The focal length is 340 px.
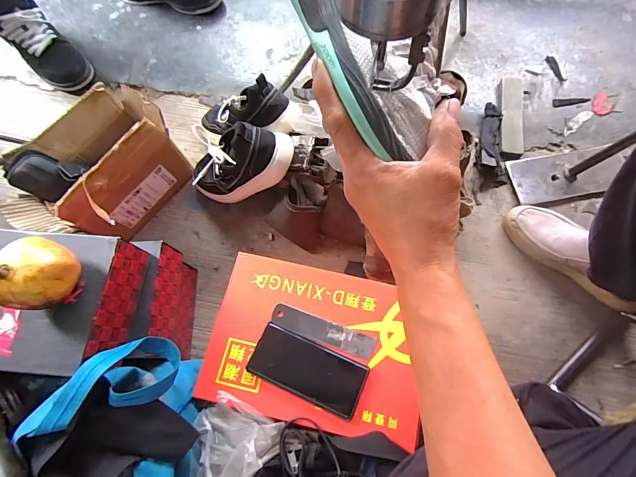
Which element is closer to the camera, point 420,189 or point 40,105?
point 420,189

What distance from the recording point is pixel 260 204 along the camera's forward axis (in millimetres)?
720

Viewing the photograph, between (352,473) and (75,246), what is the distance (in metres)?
0.460

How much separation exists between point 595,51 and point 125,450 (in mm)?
1180

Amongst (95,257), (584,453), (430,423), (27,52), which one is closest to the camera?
(430,423)

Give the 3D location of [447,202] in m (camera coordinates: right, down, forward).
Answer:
(0.089, -0.025, 0.228)

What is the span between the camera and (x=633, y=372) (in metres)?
0.562

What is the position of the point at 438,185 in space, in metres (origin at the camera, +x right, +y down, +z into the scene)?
(0.083, -0.037, 0.227)

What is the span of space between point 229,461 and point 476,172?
2.230ft

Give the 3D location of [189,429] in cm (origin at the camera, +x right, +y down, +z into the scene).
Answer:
(-15.4, 23.1, 42.5)

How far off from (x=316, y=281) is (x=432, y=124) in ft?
1.121

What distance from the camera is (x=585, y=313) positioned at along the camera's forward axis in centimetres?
60.2

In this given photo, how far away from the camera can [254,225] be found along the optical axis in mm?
701

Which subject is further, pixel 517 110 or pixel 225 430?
pixel 517 110

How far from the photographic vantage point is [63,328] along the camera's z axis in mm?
413

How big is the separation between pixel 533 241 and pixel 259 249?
526 mm

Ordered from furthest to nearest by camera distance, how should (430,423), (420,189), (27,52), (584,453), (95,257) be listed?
(27,52) > (95,257) > (584,453) > (420,189) > (430,423)

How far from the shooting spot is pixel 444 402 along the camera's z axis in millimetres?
197

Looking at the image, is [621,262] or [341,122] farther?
[621,262]

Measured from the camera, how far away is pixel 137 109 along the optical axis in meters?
0.591

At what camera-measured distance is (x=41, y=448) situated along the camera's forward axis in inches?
14.83

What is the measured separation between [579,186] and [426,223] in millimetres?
651

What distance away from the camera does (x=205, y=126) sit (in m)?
0.728
